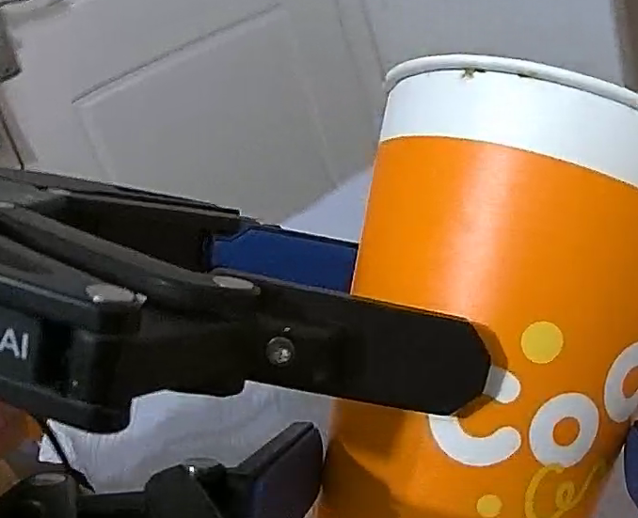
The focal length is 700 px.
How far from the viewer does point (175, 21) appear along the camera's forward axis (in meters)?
1.32

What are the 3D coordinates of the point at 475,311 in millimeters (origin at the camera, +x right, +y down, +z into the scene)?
(25, 8, 110)

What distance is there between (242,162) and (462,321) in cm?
140.2

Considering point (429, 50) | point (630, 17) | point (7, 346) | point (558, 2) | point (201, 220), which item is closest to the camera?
point (7, 346)

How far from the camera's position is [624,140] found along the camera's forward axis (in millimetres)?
100

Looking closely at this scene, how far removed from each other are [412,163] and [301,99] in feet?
4.77

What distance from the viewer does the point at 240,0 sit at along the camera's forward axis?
4.538 ft

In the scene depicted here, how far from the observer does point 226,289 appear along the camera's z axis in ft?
0.34

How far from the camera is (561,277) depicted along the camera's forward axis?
0.345 ft

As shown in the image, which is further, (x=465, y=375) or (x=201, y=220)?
(x=201, y=220)

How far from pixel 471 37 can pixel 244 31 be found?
18.74 inches

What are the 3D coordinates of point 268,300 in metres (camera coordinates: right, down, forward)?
(-0.008, 0.006, 0.108)

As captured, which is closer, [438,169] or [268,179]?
[438,169]

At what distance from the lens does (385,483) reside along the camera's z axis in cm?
11.7

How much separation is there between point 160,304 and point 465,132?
5.4cm

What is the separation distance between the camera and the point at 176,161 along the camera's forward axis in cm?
139.2

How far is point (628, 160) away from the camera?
100 mm

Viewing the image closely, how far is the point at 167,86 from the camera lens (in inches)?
52.80

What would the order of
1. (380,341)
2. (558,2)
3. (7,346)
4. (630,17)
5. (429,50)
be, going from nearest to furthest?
(7,346) → (380,341) → (630,17) → (558,2) → (429,50)

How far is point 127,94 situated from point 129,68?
5.0cm

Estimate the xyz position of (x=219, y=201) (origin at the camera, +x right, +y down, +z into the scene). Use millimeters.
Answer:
(-212, -120, 1472)

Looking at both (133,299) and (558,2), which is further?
(558,2)
